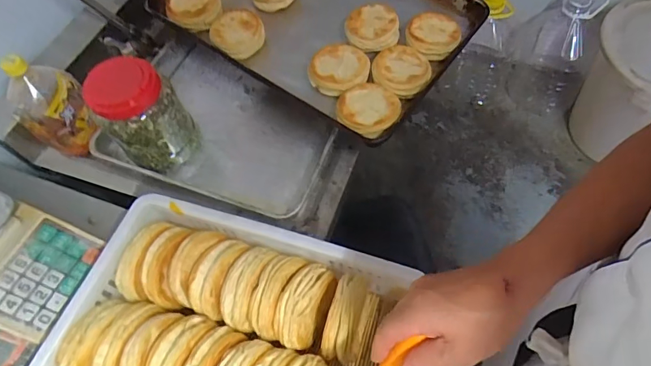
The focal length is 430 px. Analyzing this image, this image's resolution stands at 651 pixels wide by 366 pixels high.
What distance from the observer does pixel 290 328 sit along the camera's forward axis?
0.545m

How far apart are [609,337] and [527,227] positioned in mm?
1305

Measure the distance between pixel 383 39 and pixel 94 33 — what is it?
0.598m

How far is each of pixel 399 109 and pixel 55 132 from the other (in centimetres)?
60.0

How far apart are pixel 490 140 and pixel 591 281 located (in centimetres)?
144.8

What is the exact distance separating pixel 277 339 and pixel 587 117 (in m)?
1.616

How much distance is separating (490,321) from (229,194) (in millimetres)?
516

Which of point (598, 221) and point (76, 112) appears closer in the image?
point (598, 221)

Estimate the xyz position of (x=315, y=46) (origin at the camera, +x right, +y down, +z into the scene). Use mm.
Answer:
(-18, -292, 912)

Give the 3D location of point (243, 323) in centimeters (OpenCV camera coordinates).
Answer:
(-10.1, 17.7, 57.3)

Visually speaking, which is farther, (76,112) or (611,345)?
(76,112)

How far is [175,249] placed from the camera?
1.963ft

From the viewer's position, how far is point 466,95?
69.64 inches

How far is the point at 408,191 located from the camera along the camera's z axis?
164.0 centimetres

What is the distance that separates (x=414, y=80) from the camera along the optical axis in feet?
2.508

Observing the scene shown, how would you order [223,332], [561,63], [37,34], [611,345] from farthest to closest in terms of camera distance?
[561,63], [37,34], [223,332], [611,345]

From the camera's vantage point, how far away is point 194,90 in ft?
2.951

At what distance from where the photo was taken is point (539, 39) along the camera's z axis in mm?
1744

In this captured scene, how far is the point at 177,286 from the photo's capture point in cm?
59.1

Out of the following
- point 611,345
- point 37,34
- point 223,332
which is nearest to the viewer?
point 611,345

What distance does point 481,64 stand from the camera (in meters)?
1.777

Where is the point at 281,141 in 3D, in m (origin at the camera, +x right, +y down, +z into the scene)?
(-0.078, -0.080, 0.825)

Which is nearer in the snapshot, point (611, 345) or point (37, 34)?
point (611, 345)
